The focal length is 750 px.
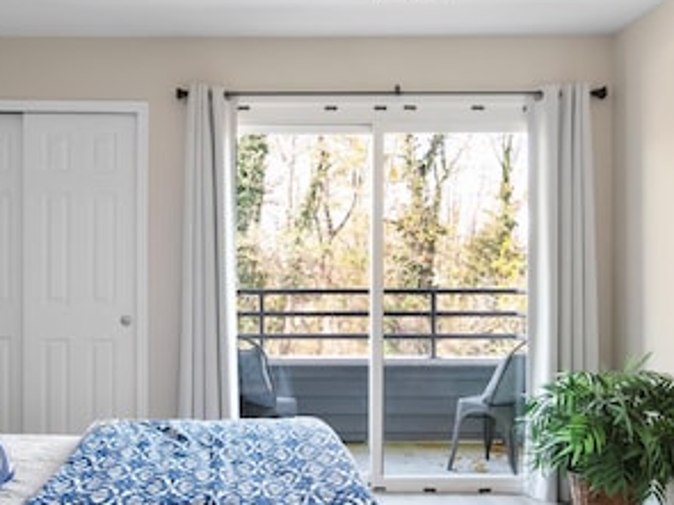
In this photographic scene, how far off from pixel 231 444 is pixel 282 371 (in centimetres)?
182

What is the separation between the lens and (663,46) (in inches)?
154

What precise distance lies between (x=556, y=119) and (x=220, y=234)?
1.89m

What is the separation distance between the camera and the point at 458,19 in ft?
13.2

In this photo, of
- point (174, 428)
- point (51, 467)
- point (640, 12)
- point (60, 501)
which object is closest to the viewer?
point (60, 501)

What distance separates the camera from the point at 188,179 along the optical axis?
4.01 meters

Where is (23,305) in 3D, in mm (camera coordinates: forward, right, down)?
(3920, -1712, 285)

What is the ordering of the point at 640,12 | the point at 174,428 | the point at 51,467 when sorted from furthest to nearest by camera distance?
the point at 640,12, the point at 174,428, the point at 51,467

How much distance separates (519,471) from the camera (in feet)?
14.1

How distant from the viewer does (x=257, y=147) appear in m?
4.25

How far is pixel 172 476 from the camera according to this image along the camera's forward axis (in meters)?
2.04

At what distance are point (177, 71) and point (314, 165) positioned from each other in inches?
35.8

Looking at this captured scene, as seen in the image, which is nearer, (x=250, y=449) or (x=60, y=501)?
(x=60, y=501)

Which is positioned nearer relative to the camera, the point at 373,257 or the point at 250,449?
the point at 250,449

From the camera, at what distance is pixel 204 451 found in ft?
7.70

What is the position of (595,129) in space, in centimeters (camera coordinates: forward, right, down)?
(439, 137, -66)

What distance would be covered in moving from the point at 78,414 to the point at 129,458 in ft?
6.34

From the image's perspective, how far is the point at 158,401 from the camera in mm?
4017

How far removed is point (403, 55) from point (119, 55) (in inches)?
60.5

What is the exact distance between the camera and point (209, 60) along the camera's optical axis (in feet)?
13.5

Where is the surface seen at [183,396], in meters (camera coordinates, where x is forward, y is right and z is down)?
(3.92, -0.83, 0.77)

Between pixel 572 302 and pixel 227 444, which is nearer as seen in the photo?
pixel 227 444

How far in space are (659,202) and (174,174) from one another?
246 cm
